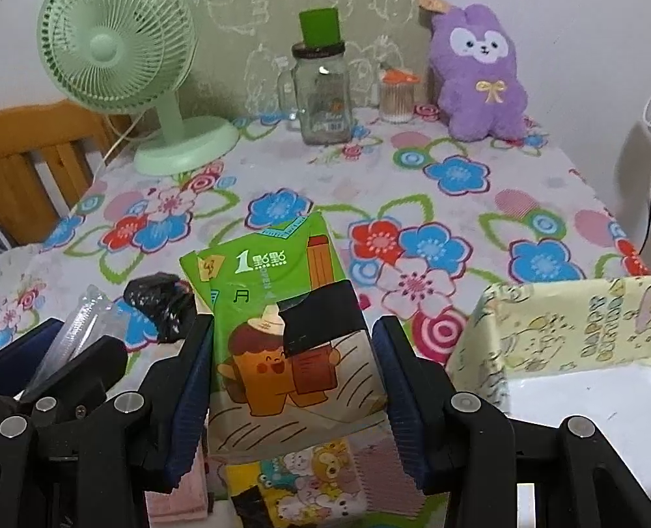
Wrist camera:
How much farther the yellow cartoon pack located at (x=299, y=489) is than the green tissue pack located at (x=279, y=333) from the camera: 0.096 meters.
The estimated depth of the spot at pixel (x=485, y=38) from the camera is 0.487 meters.
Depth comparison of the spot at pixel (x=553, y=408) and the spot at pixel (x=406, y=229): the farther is the spot at pixel (x=406, y=229).
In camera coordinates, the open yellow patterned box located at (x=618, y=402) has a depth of 0.224 meters.
